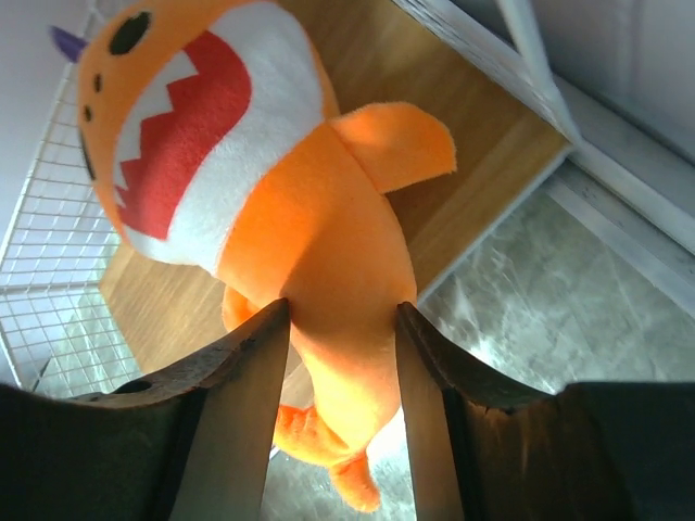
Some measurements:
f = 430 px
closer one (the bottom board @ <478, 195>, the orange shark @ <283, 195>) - The orange shark.
